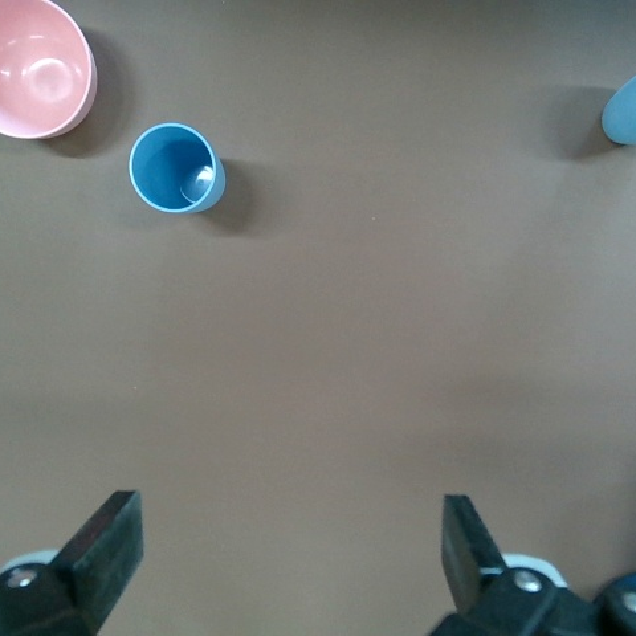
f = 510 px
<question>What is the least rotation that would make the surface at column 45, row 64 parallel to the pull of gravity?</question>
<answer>80°</answer>
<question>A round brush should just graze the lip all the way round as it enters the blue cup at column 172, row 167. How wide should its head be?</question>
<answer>3 in</answer>
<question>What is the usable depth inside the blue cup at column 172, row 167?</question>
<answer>4 in</answer>
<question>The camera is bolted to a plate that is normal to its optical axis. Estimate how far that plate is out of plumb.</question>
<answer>82°</answer>
